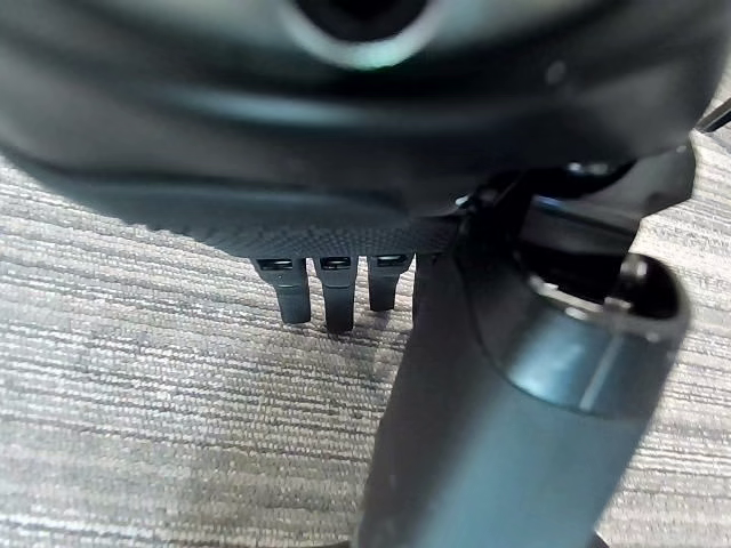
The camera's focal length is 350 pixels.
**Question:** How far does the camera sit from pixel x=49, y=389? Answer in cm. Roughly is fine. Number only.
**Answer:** 14

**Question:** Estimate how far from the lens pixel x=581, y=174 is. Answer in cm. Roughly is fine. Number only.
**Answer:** 6

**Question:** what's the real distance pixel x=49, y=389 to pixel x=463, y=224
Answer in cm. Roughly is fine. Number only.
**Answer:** 17

